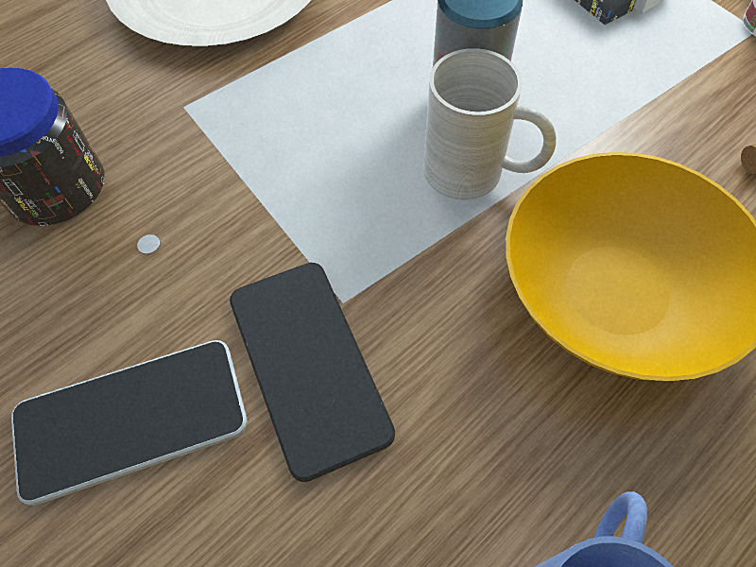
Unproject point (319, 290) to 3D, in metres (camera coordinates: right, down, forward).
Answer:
(-0.045, 0.006, 0.508)

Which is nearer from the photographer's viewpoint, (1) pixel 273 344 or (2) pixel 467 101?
(1) pixel 273 344

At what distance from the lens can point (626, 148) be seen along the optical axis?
1.913 ft

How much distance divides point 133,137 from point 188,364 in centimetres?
24.3

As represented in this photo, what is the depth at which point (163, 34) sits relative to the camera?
642 mm

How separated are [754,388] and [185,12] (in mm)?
627

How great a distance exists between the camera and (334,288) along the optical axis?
20.39 inches

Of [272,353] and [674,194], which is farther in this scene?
[674,194]

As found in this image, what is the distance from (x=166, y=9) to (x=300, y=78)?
0.175m

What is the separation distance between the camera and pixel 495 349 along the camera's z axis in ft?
1.610

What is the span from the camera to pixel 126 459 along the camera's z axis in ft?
1.465

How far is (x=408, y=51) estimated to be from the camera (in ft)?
2.125

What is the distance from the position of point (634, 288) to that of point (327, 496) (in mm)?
282

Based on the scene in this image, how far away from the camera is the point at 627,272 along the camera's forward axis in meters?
0.516

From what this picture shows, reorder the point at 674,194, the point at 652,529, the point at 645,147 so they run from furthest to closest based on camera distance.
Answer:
the point at 645,147 > the point at 674,194 > the point at 652,529

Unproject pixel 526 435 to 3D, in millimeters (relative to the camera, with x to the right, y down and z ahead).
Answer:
(105, 107, 458)

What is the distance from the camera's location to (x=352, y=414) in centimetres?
45.9

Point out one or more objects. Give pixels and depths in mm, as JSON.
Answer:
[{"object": "bowl", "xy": [636, 266], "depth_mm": 519}, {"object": "coin", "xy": [148, 244], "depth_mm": 539}]
